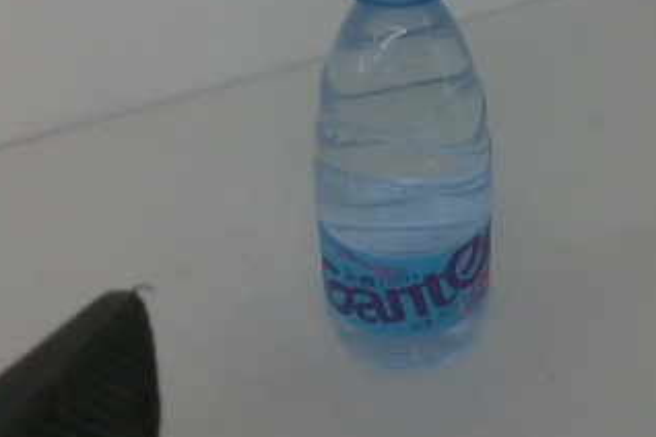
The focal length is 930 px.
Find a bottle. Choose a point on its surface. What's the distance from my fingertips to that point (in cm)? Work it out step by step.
Where the fingertips would meet: at (438, 356), depth ≈ 11.9 cm
Bottle: at (401, 151), depth ≈ 30.2 cm
Forward = object depth - fingertip depth = 30.2 - 11.9 = 18.3 cm
Right of the fingertips ≈ -0.6 cm
Down from the fingertips ≈ -1.9 cm
Total distance = √(forward² + right² + down²) = √(18.3² + (-0.6)² + (-1.9)²) = 18.4 cm
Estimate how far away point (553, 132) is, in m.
0.505
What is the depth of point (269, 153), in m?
0.496
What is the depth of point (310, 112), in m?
0.533
